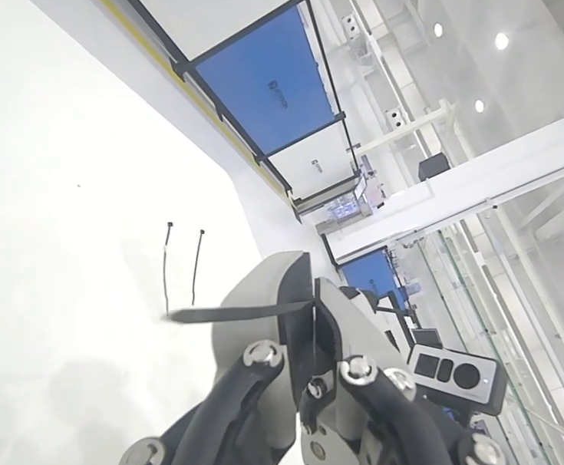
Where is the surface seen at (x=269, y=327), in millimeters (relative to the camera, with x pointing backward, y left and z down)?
(-99, 3, 29)

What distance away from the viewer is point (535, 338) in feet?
14.09

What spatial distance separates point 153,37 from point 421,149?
3.77 metres

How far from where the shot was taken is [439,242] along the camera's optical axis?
473.9cm

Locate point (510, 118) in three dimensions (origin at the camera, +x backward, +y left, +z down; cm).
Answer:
(-382.7, -263.2, -127.4)

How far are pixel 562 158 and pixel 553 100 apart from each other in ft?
3.34

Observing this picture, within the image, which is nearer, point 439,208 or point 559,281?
point 439,208

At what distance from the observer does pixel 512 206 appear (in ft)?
13.50

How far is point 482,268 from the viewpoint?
459.3 centimetres

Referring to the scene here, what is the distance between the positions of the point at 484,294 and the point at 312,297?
538.9cm

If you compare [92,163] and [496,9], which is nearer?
[92,163]

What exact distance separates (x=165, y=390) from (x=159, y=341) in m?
0.05

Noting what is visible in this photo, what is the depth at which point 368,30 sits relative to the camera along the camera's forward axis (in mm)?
5174

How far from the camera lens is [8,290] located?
0.765ft

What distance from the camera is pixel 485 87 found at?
4.08m

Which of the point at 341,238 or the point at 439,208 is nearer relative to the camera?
the point at 439,208

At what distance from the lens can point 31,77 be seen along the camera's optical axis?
1.096ft
